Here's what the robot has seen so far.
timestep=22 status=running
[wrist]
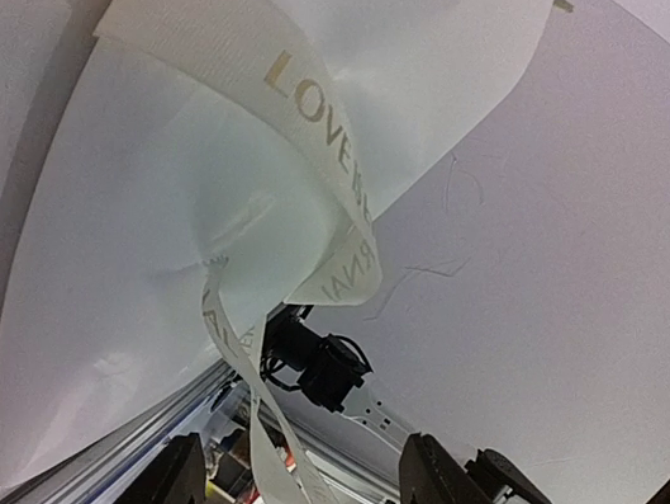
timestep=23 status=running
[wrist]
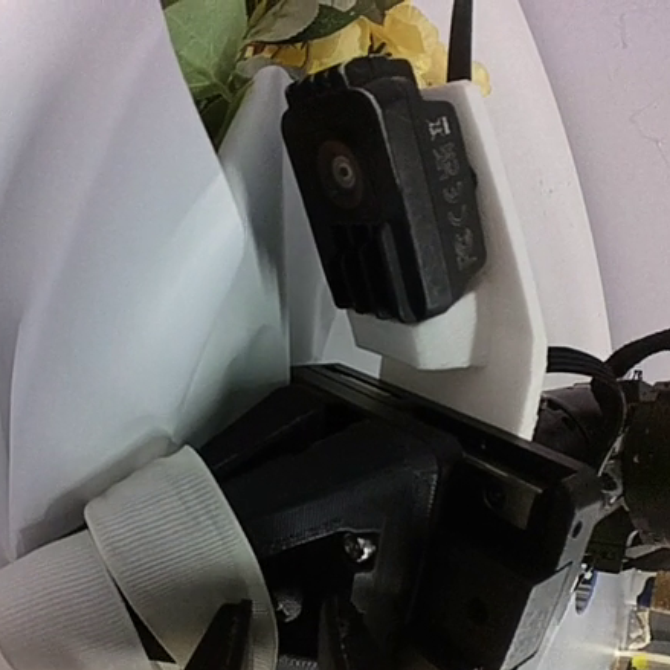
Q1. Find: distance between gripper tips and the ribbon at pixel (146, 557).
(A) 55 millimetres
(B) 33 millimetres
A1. B

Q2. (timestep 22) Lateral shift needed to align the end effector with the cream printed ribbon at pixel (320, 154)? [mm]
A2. 2 millimetres right.

